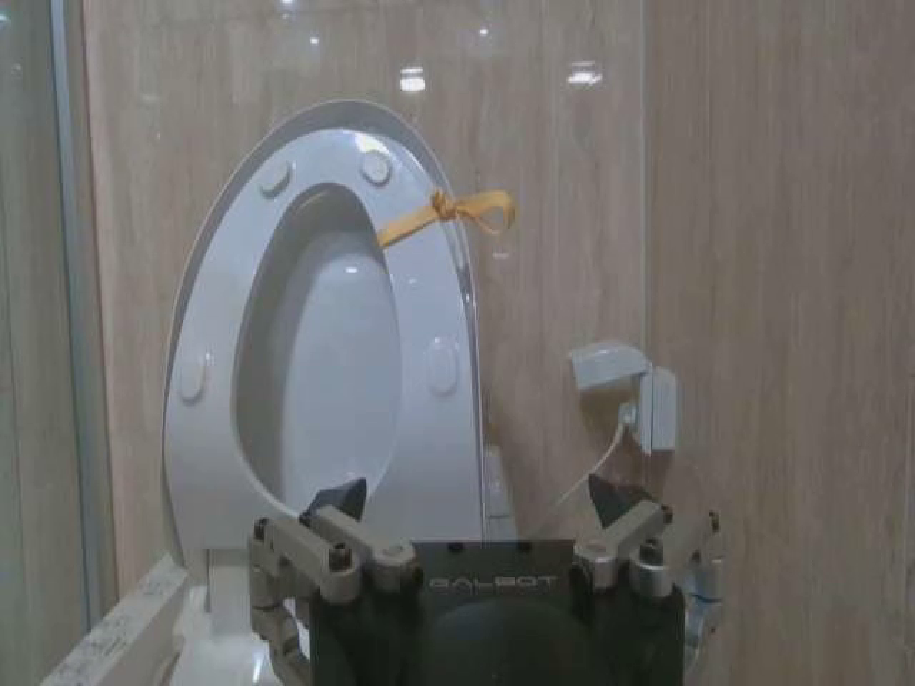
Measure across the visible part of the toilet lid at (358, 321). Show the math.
Physical size ≈ 36.7 cm
Edge pixels: (173, 330), (472, 316)
Size in pixels = √((472 - 173)² + (330 - 316)²) = 299 px
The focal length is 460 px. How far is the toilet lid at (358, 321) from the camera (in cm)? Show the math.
Distance from the camera = focal length · physical size / size in pixels = 460 · 36.7 / 299 = 56.5 cm
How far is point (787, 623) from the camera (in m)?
0.410
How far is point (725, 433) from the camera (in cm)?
53.5
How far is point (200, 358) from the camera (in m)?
0.544
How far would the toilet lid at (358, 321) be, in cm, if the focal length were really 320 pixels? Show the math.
Distance from the camera = focal length · physical size / size in pixels = 320 · 36.7 / 299 = 39.3 cm
